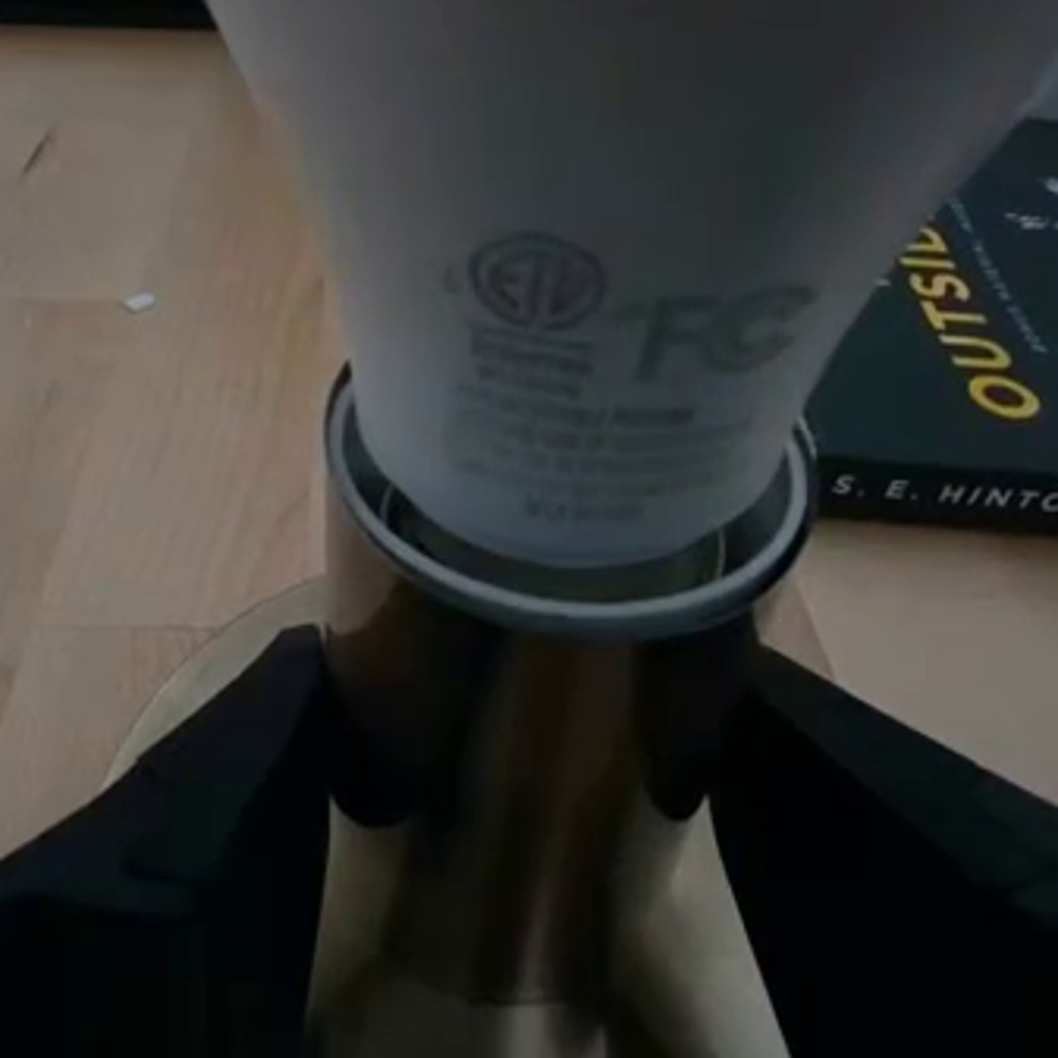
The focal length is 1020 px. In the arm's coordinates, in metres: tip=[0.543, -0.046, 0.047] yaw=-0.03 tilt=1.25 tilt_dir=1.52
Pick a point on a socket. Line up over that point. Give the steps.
Socket: at (529, 842)
Going straight down, the gripper lands at: (476, 909)
Error right in the picture: about -0.001 m
Error up in the picture: about -0.023 m (measured parallel to the ground, though from here the point appears above the landing spot)
Picture right, in the arm's axes = (cos(yaw), sin(yaw)) = (cos(-0.03), sin(-0.03)) = (1.000, -0.030)
Picture up, in the arm's axes = (-sin(yaw), cos(yaw)) = (0.030, 1.000)
Move = error right * picture right + error up * picture up = -0.001 * (1.000, -0.030) + (-0.023) * (0.030, 1.000) = (-0.002, -0.023) m
Target = tip + move = (0.543, -0.046) + (-0.002, -0.023) = (0.541, -0.069) m
Length of the move = sqrt((-0.002)^2 + (-0.023)^2) = 0.023 m
Lined up before the move (within 0.02 m)? 0.023 >= 0.02, so no
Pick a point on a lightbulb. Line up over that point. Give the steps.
Lightbulb: at (623, 215)
Going straight down, the gripper lands at: (476, 909)
Error right in the picture: about -0.004 m
Error up in the picture: about -0.027 m (measured parallel to the ground, though from here the point appears above the landing spot)
Picture right, in the arm's axes = (cos(yaw), sin(yaw)) = (cos(-0.03), sin(-0.03)) = (1.000, -0.030)
Picture up, in the arm's axes = (-sin(yaw), cos(yaw)) = (0.030, 1.000)
Move = error right * picture right + error up * picture up = -0.004 * (1.000, -0.030) + (-0.027) * (0.030, 1.000) = (-0.005, -0.027) m
Target = tip + move = (0.543, -0.046) + (-0.005, -0.027) = (0.538, -0.073) m
Length of the move = sqrt((-0.005)^2 + (-0.027)^2) = 0.027 m
Lined up before the move (within 0.02 m)? 0.027 >= 0.02, so no
